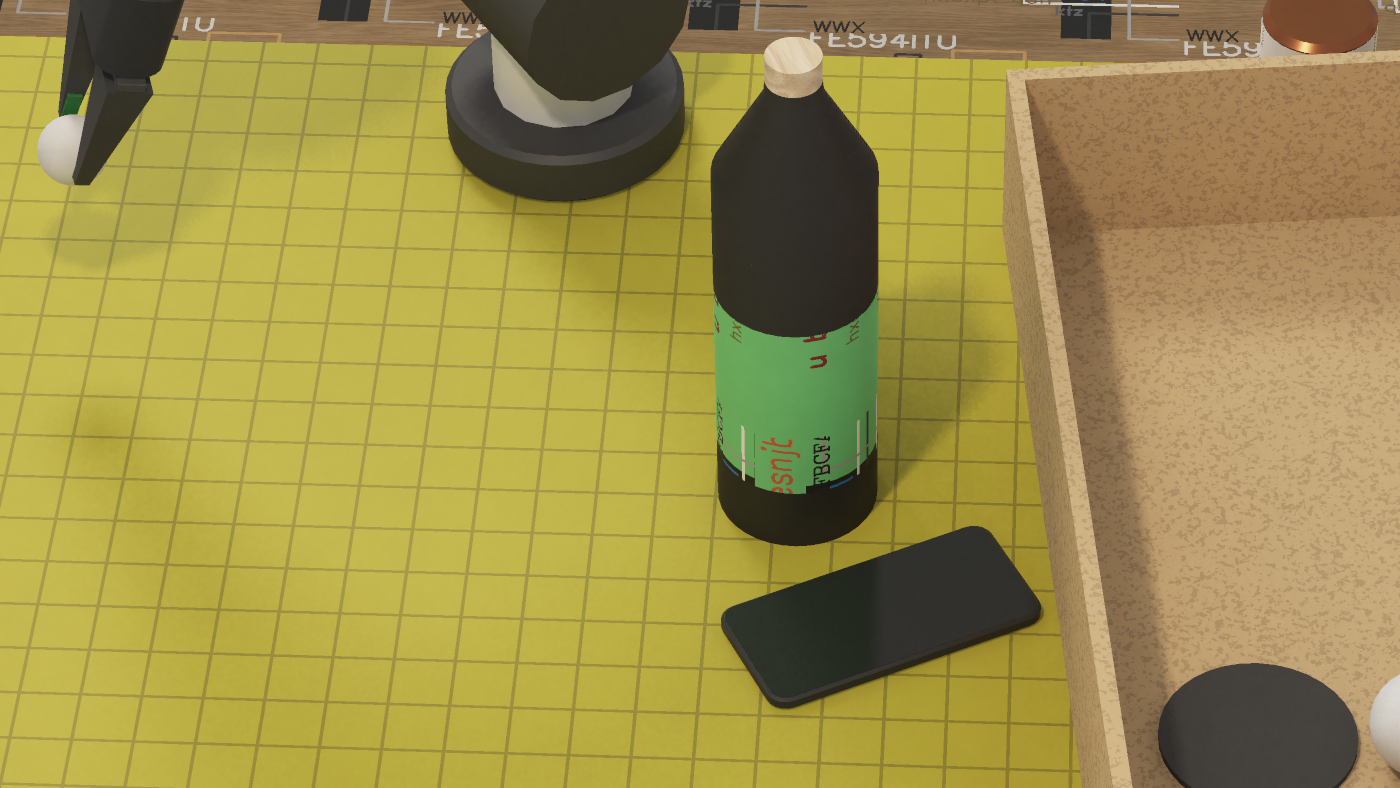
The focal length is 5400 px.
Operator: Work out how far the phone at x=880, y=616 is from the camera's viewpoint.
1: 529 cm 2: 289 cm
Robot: 2: 289 cm
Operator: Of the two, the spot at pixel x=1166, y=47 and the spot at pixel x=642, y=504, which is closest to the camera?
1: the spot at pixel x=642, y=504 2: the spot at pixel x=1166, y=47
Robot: 1: the spot at pixel x=642, y=504
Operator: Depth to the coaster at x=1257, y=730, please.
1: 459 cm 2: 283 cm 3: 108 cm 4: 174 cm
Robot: 2: 283 cm
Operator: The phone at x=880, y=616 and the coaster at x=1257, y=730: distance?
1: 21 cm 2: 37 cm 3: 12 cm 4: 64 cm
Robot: 1: 21 cm
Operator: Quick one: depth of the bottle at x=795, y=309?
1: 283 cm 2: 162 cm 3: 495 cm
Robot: 1: 283 cm
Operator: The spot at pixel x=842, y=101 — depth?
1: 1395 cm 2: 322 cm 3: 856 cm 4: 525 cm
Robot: 2: 322 cm
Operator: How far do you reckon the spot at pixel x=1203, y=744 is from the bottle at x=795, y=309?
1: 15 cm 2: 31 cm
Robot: 2: 31 cm
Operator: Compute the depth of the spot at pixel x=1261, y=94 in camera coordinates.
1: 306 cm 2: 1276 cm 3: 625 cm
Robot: 1: 306 cm
